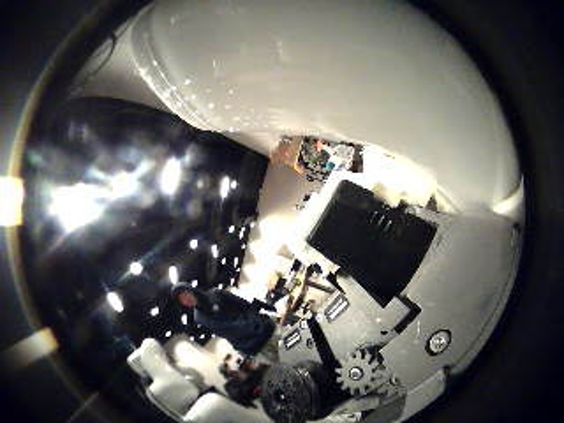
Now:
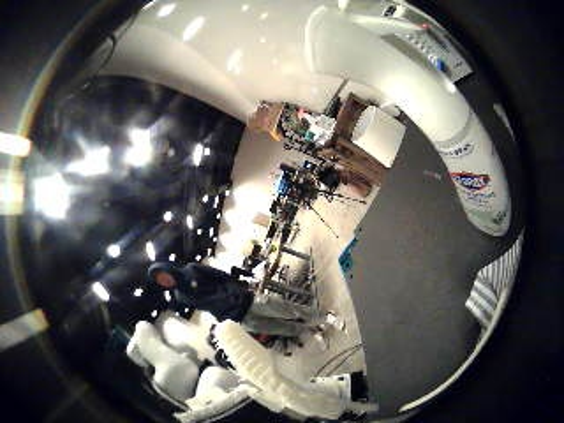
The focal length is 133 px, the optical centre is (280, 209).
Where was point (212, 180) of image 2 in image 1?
[238, 212]
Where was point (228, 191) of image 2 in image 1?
[253, 222]
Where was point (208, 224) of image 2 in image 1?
[233, 254]
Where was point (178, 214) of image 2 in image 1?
[204, 242]
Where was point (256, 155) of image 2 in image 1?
[280, 188]
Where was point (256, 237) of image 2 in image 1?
[281, 269]
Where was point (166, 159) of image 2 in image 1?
[193, 189]
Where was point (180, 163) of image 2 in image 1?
[207, 193]
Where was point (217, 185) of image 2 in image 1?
[243, 217]
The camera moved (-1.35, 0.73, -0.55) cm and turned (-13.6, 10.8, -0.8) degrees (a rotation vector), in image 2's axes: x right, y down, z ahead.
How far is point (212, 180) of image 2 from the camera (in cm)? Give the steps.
In image 1: (238, 212)
Lens distortion: too large to triangulate
Depth ≈ 499.1 cm
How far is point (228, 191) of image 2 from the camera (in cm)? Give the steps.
In image 1: (253, 222)
Lens distortion: small
With the camera's turn undone = (253, 222) rotated by (13.6, -10.8, 0.8) degrees = (225, 189)
Disparity in x = 225 - 228 = -3 px, too small to triangulate
Depth ≈ 630.6 cm
